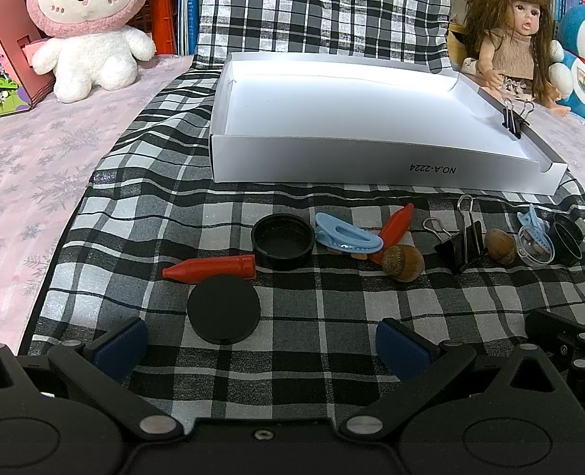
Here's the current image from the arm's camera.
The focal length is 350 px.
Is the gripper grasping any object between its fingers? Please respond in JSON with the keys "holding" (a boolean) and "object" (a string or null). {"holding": false, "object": null}
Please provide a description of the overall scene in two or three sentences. A wide, shallow white box rests on a dark plaid cloth, with an assortment of small black, red, blue and brown items laid out in front of it. A plush toy and a long-haired doll are partly visible in the background, on either side of the box. The black jaws of a gripper extend into the view from the bottom edge.
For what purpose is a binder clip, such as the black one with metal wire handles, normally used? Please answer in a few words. Holding sheets of paper together.
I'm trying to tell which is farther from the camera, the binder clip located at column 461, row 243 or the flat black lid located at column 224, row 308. The binder clip
